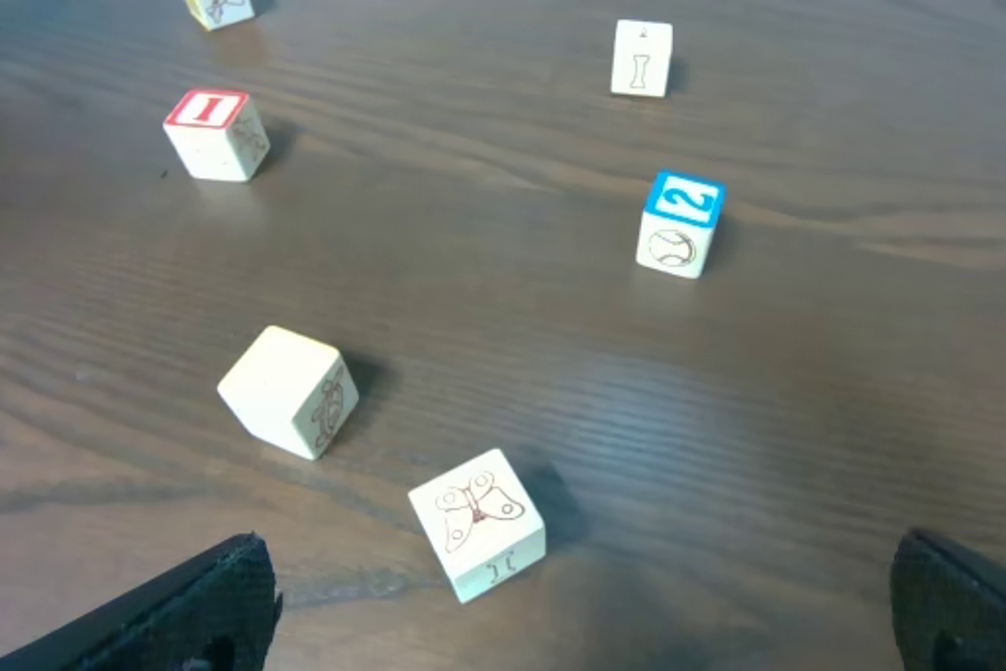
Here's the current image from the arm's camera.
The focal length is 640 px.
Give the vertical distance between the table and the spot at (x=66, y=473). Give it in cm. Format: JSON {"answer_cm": 0.0}
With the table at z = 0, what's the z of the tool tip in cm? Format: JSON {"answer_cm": 10.8}
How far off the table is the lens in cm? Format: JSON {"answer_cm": 20.5}
